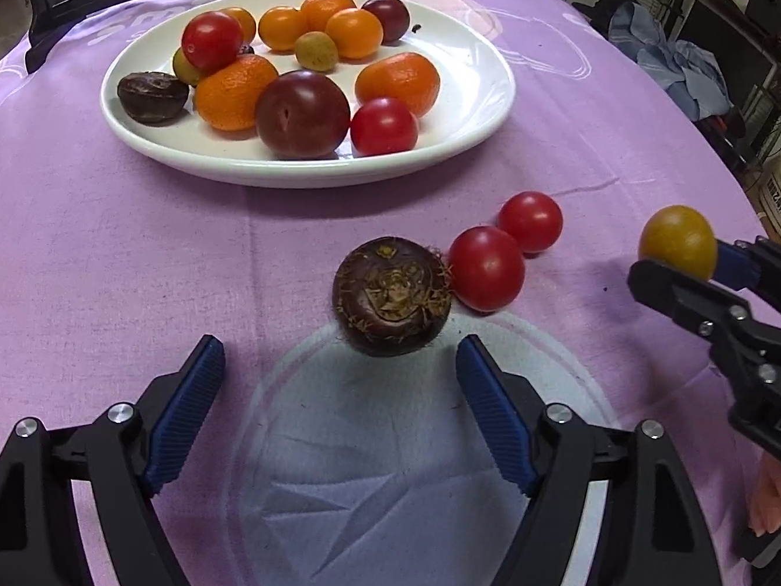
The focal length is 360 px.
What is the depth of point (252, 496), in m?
0.094
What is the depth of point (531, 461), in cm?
6.0
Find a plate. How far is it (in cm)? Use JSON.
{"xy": [479, 88], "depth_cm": 19.9}
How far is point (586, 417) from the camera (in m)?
0.108
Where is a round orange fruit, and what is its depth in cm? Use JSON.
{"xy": [225, 96], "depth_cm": 15.0}
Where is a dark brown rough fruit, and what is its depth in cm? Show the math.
Pixel: (391, 295)
Edge pixels: (334, 310), (449, 281)
Apparent size = sqrt((449 - 334)^2 + (310 - 281)^2) = 119 px
Physical size ≈ 4.0 cm
Distance = focal length * physical size / apparent size = 360 * 4.0 / 119 = 12.1 cm
